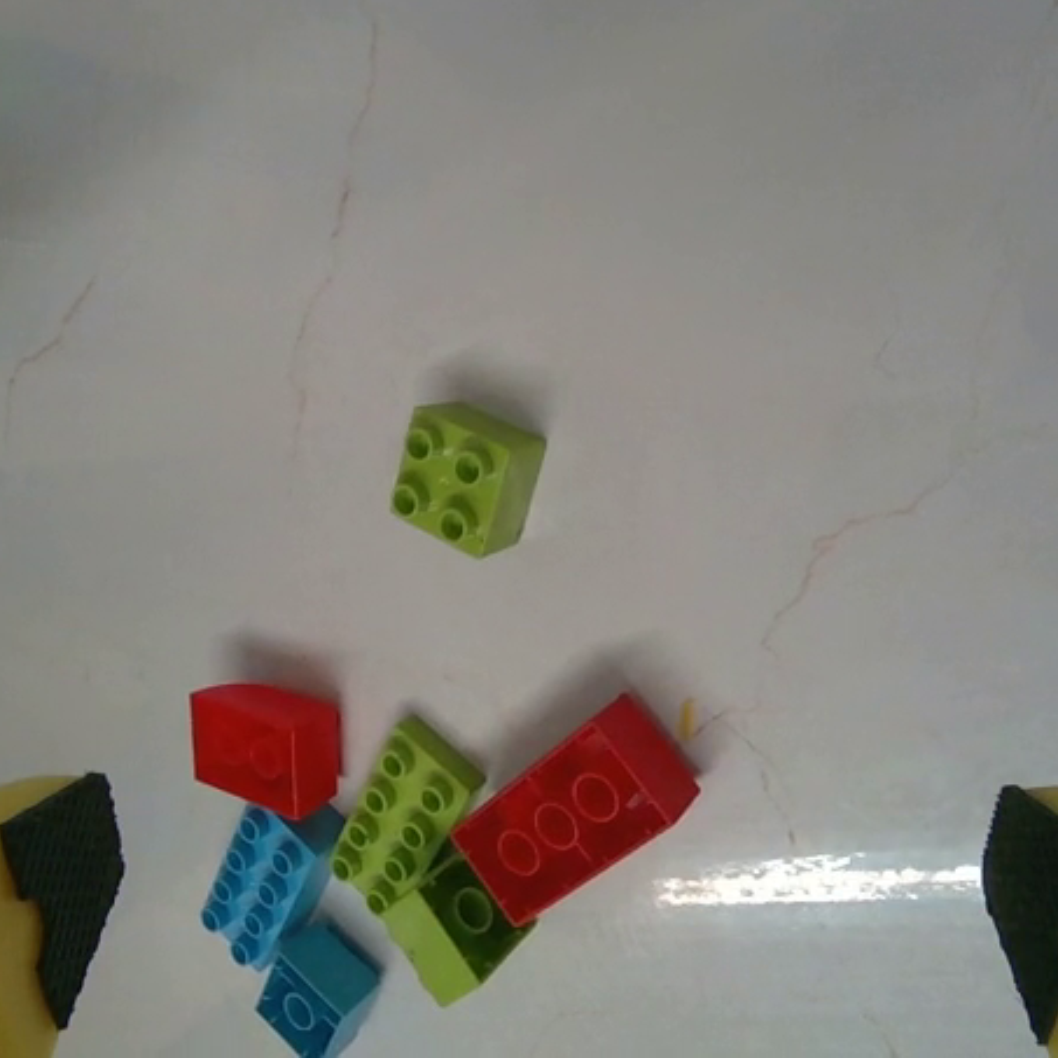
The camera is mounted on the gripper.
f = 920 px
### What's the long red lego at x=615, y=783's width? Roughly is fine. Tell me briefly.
Around 3 cm across.

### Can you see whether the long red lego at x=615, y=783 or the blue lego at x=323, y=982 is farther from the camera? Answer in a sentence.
The blue lego lies farther out.

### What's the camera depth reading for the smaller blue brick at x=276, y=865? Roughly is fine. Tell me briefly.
About 30 cm from the camera.

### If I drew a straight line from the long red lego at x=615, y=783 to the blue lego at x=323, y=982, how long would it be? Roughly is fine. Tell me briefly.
roughly 14 cm

